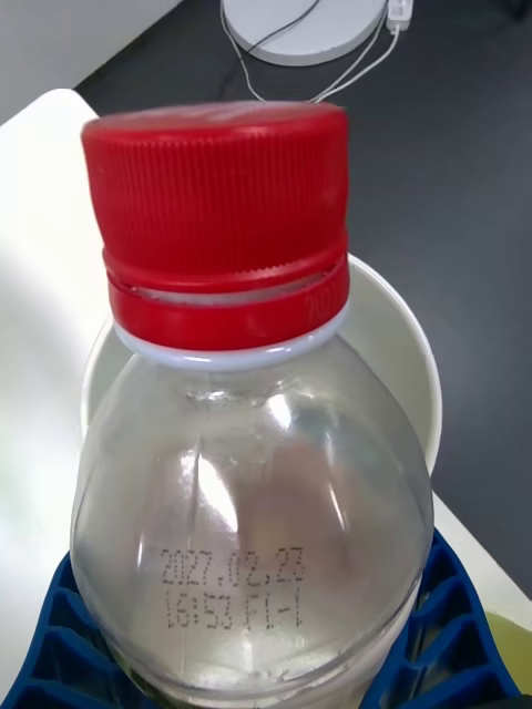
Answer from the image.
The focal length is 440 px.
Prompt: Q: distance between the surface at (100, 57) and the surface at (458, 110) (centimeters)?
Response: 126 cm

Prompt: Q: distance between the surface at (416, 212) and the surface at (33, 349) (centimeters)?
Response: 116 cm

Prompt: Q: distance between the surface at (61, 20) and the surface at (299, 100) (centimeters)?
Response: 81 cm

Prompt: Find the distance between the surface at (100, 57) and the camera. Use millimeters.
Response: 1560 mm

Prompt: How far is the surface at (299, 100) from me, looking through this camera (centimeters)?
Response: 146 cm

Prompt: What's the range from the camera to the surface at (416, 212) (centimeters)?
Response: 131 cm

